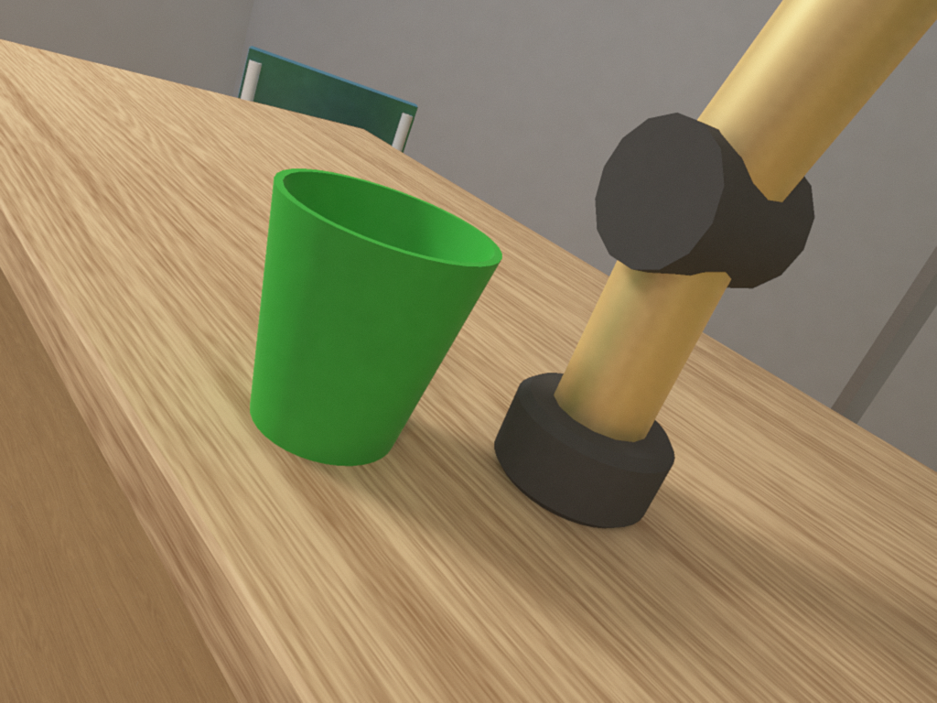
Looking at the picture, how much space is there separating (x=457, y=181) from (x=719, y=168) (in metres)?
3.41

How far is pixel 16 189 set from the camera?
368 millimetres

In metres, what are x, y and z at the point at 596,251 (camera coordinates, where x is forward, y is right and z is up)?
(3.325, 0.602, 0.473)

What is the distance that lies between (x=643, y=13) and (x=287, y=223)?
323.7 cm

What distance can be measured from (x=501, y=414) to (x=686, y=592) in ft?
0.39

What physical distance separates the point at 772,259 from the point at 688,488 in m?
0.13

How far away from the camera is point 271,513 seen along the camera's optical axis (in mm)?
220

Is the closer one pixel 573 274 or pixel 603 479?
pixel 603 479

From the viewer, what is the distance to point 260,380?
9.86 inches

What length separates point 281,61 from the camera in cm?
164.2

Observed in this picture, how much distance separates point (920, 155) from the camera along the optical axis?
8.942ft

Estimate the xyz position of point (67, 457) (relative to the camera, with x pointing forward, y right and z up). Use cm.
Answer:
(146.0, -83.1, -21.9)

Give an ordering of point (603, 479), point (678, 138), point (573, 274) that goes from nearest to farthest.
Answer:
point (678, 138)
point (603, 479)
point (573, 274)

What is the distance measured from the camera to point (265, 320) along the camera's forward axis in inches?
9.48

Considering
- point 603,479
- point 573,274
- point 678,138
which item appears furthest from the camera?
point 573,274

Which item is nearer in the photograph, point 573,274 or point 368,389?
point 368,389

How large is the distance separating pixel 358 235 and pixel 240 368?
111 millimetres

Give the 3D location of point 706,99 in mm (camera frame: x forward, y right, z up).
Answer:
(2991, 1012, 1070)

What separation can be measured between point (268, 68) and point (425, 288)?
1.62m

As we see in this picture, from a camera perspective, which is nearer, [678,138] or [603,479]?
[678,138]

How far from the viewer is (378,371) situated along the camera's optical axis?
0.23 metres

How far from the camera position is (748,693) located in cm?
22.6

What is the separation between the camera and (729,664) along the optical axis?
23.6 cm
